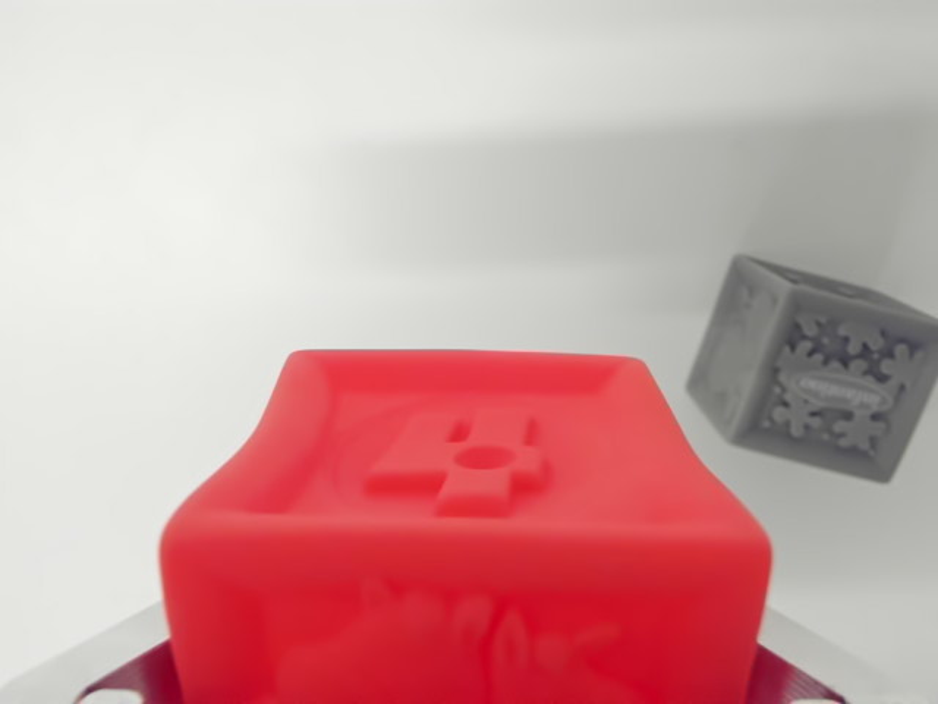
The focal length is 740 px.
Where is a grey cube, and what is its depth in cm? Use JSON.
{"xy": [815, 367], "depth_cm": 23.5}
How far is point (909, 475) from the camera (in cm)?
30.3
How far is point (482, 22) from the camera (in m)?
0.256
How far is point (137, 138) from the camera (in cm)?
26.8
